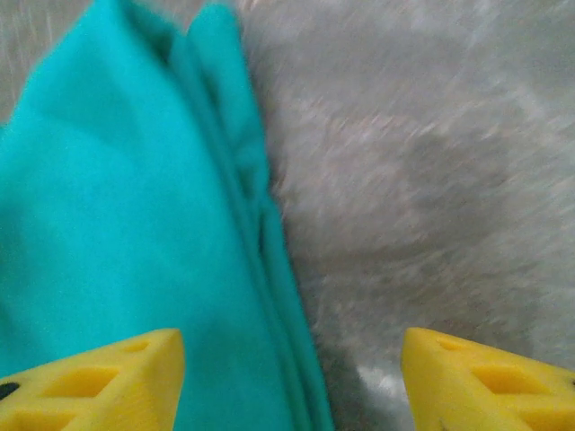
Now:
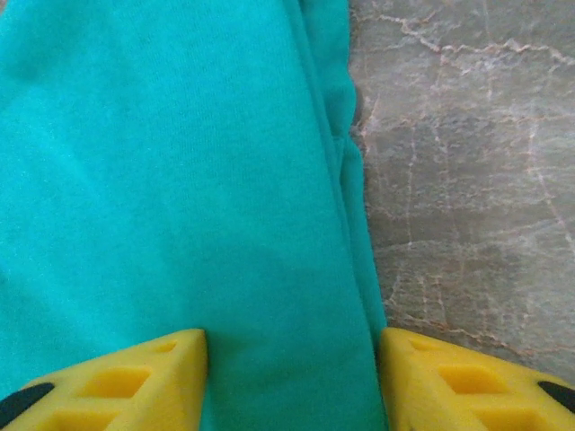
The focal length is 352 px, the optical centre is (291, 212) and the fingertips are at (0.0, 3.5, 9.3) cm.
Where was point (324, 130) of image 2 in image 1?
[234, 197]
